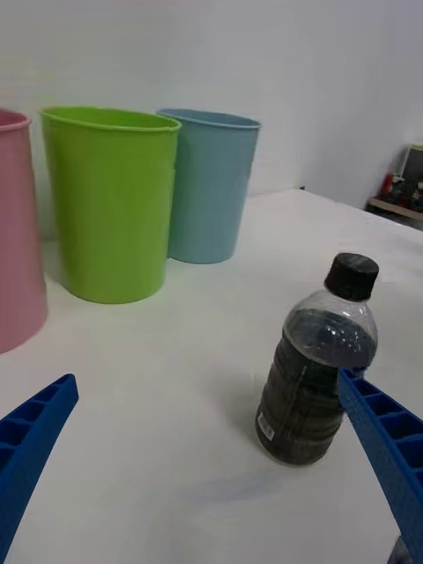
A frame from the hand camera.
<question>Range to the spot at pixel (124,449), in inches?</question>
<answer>Approximately 11.3 in</answer>
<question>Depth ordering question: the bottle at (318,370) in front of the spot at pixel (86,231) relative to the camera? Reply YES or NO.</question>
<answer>YES</answer>
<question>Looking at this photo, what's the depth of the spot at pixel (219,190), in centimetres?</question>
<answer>Approximately 53.0 cm</answer>
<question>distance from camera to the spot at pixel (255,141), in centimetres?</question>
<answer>Approximately 53.1 cm</answer>
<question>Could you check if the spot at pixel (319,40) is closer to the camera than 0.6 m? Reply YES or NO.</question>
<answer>NO</answer>
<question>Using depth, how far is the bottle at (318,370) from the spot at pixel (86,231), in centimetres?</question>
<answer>Approximately 30.3 cm</answer>
